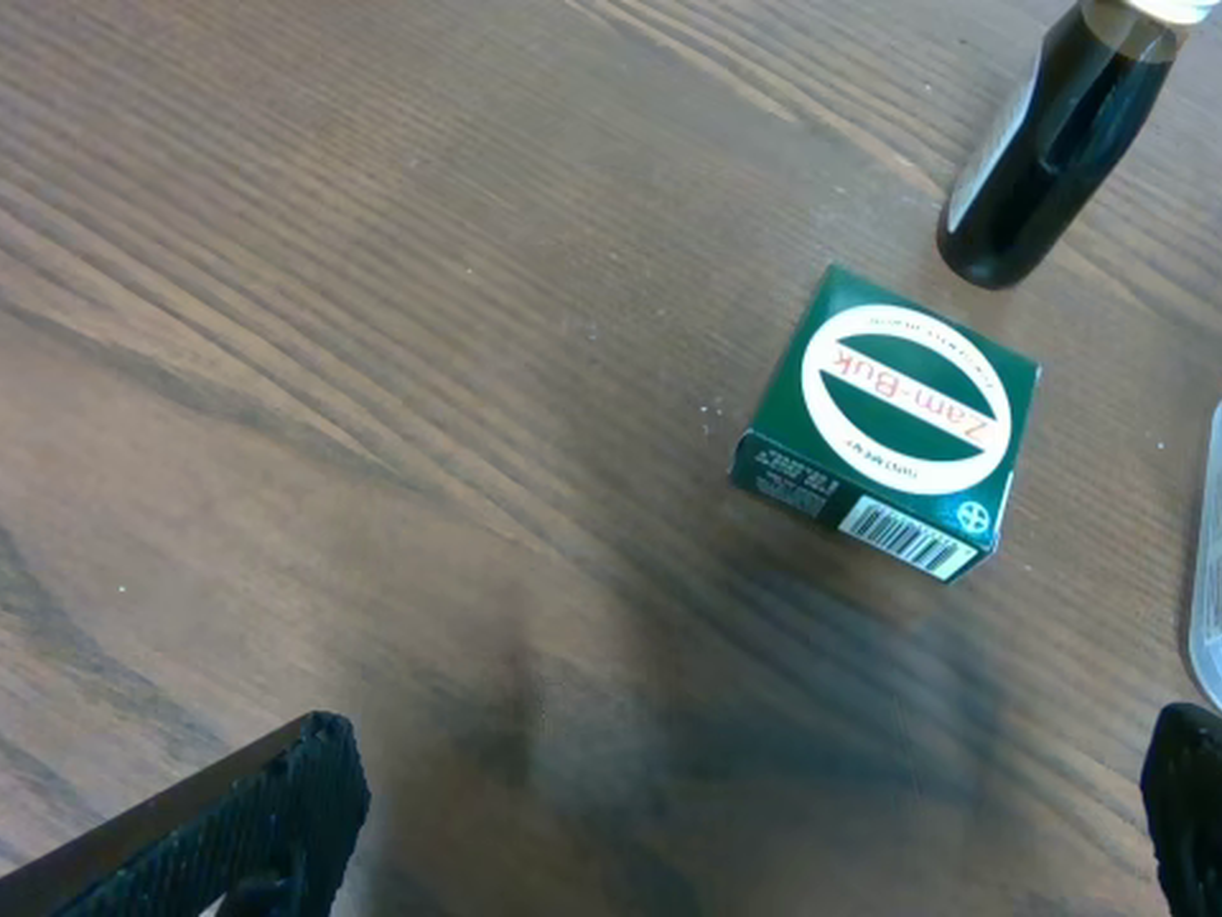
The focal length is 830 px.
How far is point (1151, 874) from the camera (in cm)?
18.9
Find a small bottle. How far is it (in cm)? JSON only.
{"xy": [1070, 118], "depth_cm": 21.6}
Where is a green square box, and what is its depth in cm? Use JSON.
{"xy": [877, 447], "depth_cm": 19.8}
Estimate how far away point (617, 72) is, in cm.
27.9
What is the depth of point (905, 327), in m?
0.218
